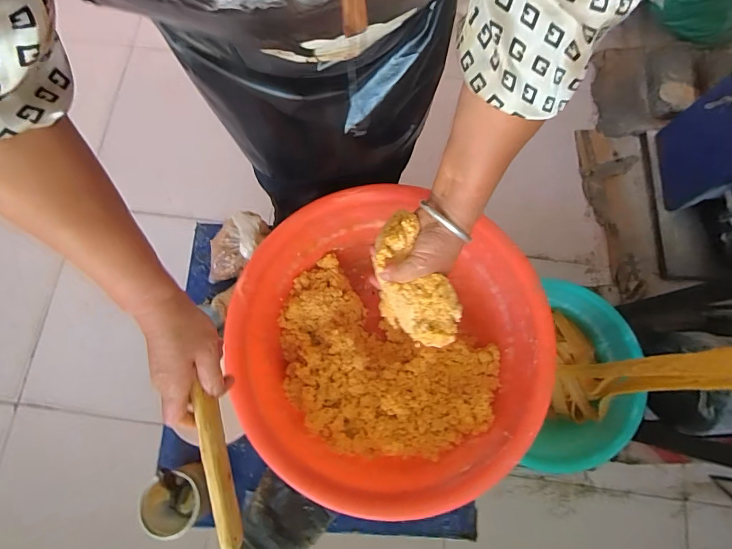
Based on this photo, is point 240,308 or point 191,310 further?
point 240,308

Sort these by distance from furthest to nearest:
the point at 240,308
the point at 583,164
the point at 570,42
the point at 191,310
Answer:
the point at 583,164
the point at 240,308
the point at 191,310
the point at 570,42

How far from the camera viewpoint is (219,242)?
0.680m

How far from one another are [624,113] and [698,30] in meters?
0.367

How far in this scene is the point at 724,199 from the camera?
1071 mm

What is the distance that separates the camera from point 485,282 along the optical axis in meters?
0.620

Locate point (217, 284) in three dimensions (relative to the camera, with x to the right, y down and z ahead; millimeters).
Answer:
(-271, 19, 711)

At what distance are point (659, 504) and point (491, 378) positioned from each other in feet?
2.869

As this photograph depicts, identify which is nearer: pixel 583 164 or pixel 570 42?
pixel 570 42

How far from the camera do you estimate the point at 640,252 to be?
1.221 m

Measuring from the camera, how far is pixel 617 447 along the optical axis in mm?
893

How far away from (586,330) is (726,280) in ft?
1.226

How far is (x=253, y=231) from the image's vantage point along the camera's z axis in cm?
62.5

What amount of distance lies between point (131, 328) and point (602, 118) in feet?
5.690

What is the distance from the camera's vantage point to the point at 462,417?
0.551 meters

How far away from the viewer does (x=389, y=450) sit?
52.2 cm

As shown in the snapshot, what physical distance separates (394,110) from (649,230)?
108.4 centimetres

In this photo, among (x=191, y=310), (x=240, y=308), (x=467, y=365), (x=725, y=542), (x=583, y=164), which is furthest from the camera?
(x=583, y=164)

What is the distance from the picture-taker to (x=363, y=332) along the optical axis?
0.679m

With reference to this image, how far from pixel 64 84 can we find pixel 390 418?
504 mm

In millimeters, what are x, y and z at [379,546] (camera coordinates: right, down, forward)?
(36, 733, 1051)

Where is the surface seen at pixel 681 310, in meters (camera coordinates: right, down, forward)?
(0.862, 0.098, 1.066)

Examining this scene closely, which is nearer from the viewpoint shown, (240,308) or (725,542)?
(240,308)
